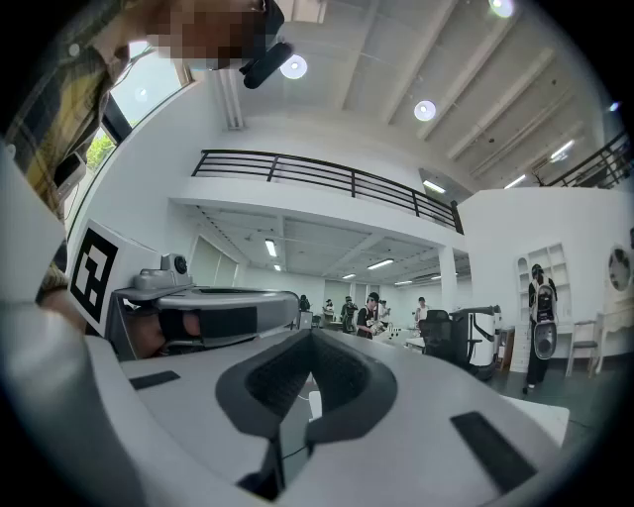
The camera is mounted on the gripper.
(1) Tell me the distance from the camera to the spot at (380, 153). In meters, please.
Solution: Somewhere near 3.08 m.
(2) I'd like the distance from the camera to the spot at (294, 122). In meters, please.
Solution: Maybe 2.75 m.
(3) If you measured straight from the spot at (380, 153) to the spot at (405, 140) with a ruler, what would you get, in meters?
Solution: Roughly 1.19 m in a straight line.
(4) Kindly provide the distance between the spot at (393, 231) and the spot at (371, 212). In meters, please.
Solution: ~0.48 m
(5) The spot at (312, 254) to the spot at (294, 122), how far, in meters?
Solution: The distance is about 3.56 m.
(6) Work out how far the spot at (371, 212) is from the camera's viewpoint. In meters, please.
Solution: Around 2.23 m.
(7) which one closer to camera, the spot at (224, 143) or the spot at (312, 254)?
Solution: Pretty sure it's the spot at (224, 143).
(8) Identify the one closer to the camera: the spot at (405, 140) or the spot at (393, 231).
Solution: That's the spot at (393, 231).
